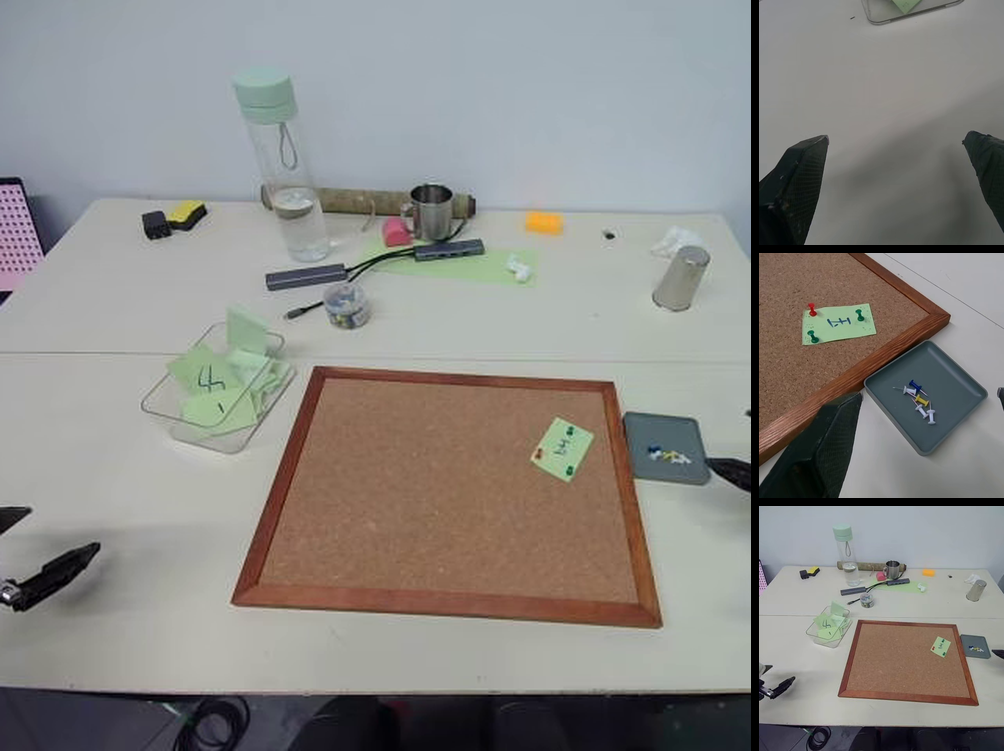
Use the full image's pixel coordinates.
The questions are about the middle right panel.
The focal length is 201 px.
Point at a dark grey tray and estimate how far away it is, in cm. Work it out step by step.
Location: (955, 380)
Edge pixels: (892, 361), (956, 426)
Apparent span = sqrt((956 - 892)^2 + (426 - 361)^2) = 91 px
Actual span ≈ 9.1 cm
Depth = focal length * actual span / apparent span = 201 * 9.1 / 91 = 20.1 cm
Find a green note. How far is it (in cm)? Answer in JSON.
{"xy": [838, 323], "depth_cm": 22.6}
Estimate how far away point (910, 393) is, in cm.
20.4
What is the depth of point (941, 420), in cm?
19.6
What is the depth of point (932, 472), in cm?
17.6
